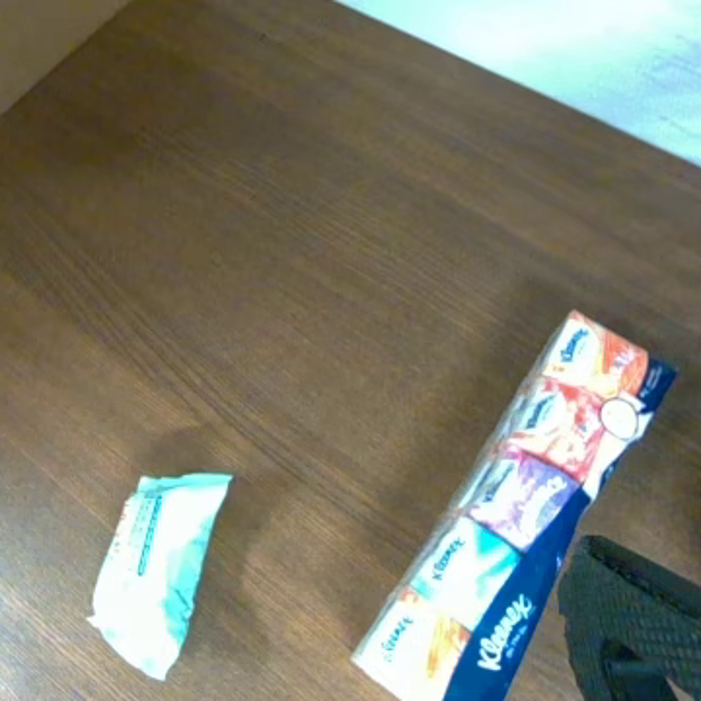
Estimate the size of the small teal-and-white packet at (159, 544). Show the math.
Physical size ≈ 11.4 cm
Edges: (126, 661), (179, 475)
Apparent size = sqrt((179 - 126)^2 + (661 - 475)^2) = 193 px
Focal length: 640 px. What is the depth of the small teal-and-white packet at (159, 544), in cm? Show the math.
Distance = focal length * physical size / apparent size = 640 * 11.4 / 193 = 37.8 cm
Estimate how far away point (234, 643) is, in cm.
40.7
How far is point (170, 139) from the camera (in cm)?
58.3
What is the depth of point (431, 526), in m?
0.427
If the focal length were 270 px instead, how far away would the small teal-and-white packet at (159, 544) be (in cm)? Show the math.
Distance = focal length * physical size / apparent size = 270 * 11.4 / 193 = 15.9 cm
